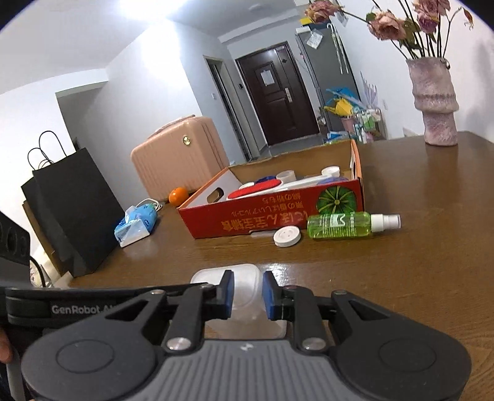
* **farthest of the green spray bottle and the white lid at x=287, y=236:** The white lid.
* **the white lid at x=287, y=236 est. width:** 3.9 centimetres.
